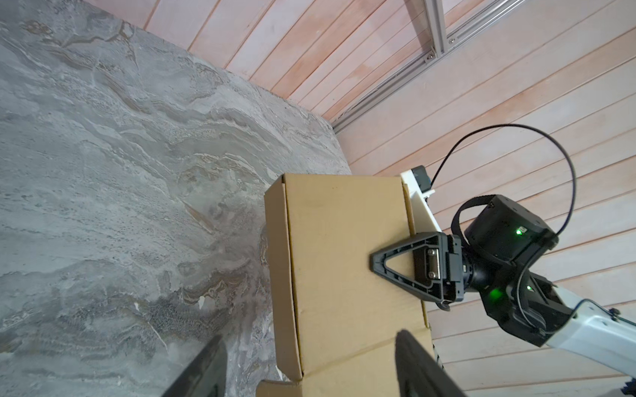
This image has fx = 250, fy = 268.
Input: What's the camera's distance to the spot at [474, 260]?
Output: ~0.316 metres.
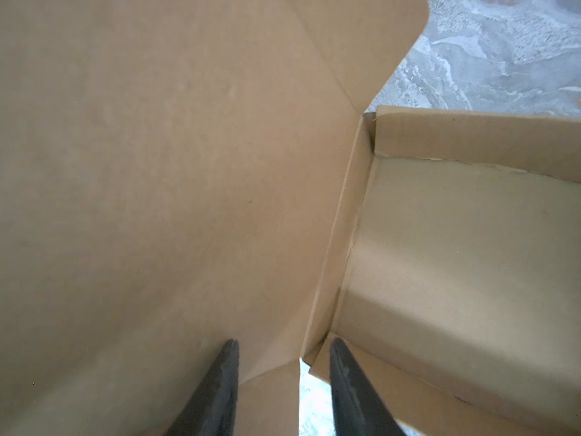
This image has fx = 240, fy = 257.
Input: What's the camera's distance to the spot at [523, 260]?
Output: ~0.156 metres.
